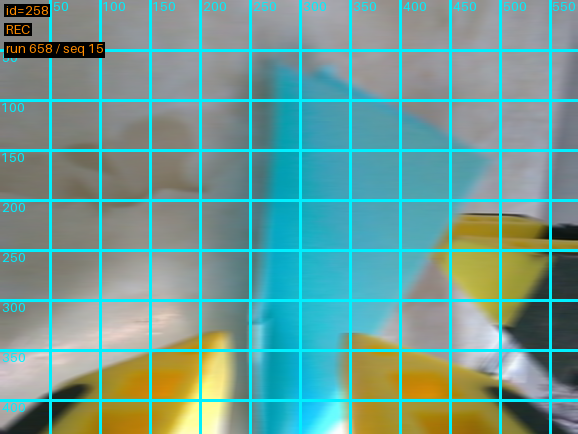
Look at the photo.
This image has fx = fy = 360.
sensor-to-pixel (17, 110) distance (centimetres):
8.8
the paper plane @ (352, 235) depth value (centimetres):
13.1
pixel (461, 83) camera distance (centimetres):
25.9
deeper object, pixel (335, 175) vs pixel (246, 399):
pixel (246, 399)
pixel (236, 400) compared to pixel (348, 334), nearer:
pixel (348, 334)
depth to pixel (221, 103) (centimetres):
12.7
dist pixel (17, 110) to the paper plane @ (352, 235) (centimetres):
10.7
